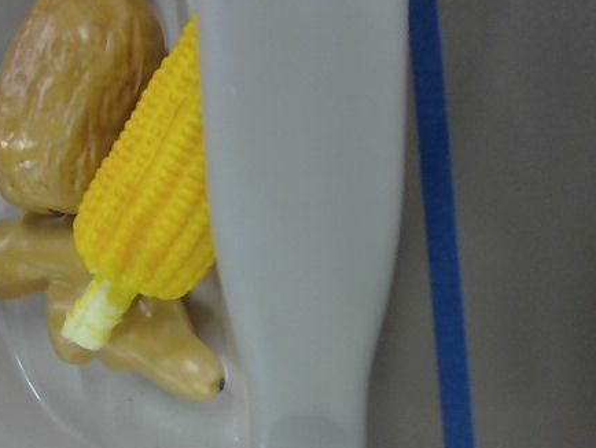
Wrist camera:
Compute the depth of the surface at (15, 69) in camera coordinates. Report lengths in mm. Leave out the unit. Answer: 230
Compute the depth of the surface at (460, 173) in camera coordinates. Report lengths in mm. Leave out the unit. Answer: 219
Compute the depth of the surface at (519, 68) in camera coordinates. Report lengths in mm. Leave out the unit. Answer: 209
